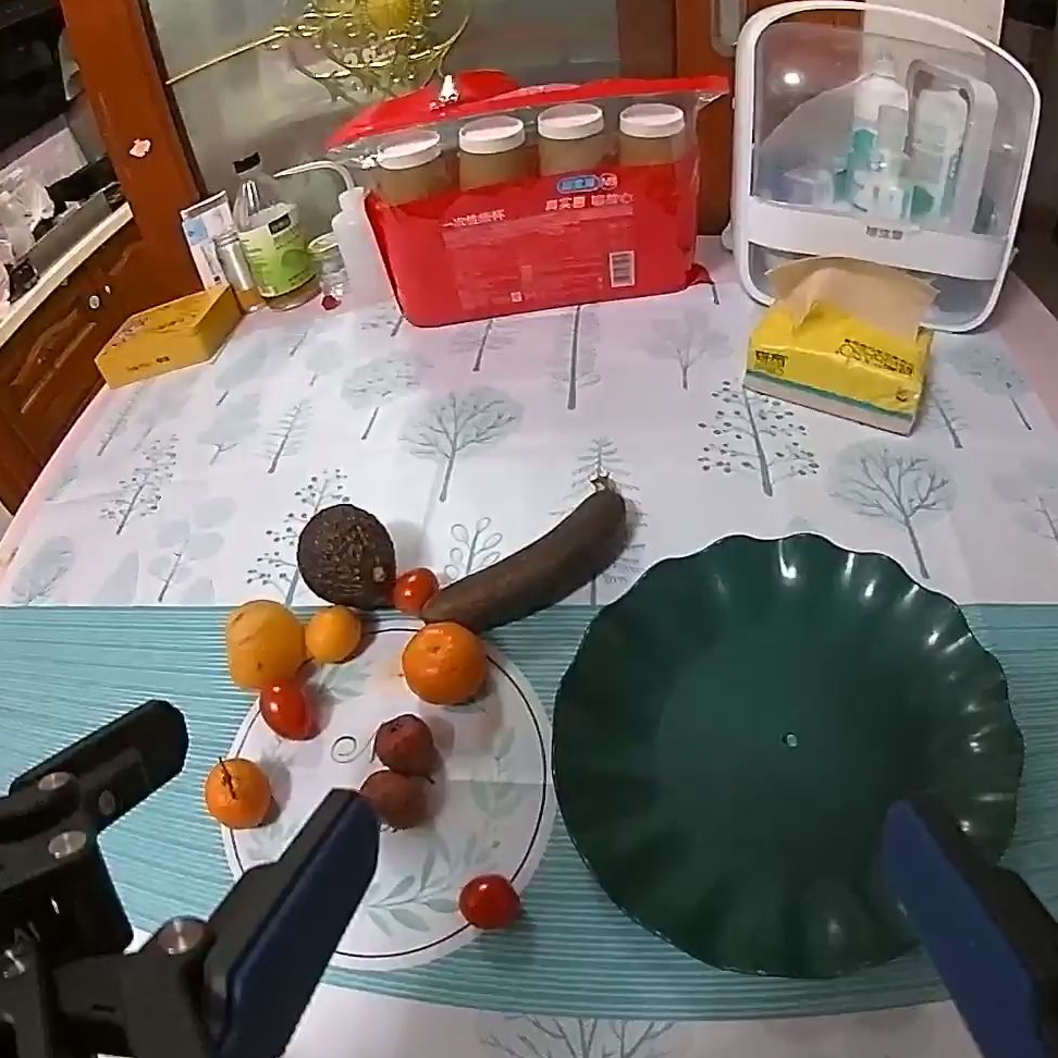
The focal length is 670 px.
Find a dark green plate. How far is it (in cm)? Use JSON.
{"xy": [743, 716], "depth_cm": 33.8}
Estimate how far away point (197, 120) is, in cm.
51.2
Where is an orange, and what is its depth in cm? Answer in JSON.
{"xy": [447, 657], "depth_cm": 33.7}
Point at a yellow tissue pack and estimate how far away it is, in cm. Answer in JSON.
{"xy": [840, 343], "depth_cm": 43.8}
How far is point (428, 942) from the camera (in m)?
0.285
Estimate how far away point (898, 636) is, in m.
0.352
